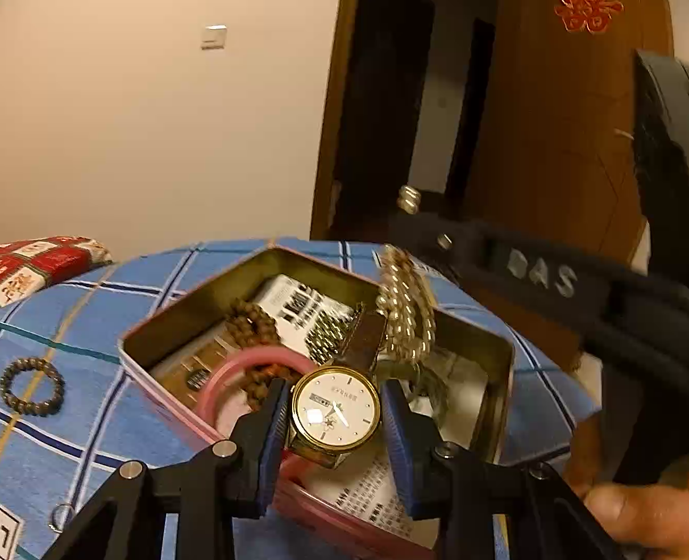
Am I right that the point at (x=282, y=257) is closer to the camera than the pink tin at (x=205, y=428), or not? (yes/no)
No
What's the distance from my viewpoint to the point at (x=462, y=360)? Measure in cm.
21.3
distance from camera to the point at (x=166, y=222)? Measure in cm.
116.7
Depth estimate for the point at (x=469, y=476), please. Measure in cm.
6.3
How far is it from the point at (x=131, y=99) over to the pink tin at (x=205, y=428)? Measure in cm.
130.3
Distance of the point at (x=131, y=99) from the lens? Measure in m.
0.868
